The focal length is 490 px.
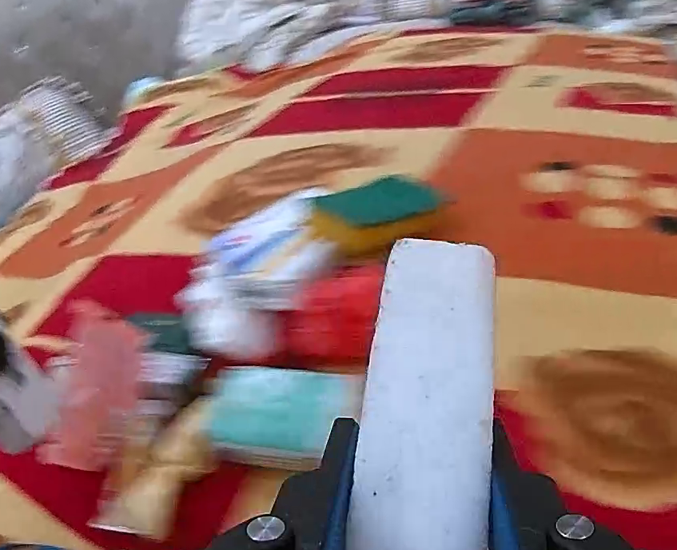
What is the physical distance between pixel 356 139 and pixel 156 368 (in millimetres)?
366

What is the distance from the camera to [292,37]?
1.527 metres

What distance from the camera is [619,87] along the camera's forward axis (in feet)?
1.886

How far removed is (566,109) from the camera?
21.13 inches

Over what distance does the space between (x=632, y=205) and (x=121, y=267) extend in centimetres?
48.0

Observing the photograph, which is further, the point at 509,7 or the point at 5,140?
the point at 509,7

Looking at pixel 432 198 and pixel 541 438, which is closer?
pixel 541 438

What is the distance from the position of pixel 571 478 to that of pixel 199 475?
199 mm

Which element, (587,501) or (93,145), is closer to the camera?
(587,501)

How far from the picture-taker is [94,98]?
1224 millimetres

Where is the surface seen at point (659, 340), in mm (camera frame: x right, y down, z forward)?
(195, 38, 254)

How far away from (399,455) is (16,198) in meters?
1.085

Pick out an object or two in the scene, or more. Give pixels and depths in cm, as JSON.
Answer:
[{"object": "white foam block", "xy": [429, 413], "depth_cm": 10.2}]

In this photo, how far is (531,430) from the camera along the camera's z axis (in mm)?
235

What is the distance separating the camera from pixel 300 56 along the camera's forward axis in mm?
1451

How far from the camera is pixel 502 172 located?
44.2cm

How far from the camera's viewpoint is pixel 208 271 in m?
0.411

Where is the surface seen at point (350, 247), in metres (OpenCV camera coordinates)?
(0.008, -0.020, 0.353)
